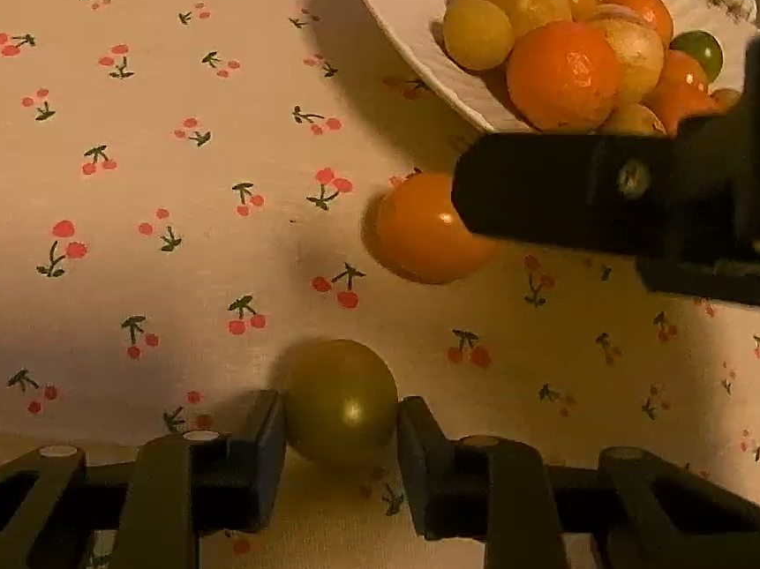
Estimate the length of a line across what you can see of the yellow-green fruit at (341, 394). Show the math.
Real size ≈ 3.0 cm
Edges: (341, 340), (341, 467)
Apparent size = 467 - 340 = 127 px
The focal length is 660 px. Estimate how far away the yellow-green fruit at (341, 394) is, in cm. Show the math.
Depth = focal length · real size / apparent size = 660 · 3.0 / 127 = 15.6 cm
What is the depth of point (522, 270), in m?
0.21
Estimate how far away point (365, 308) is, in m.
0.19
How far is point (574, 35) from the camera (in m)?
0.21
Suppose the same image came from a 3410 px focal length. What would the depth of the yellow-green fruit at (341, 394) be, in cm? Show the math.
Depth = focal length · real size / apparent size = 3410 · 3.0 / 127 = 80.6 cm
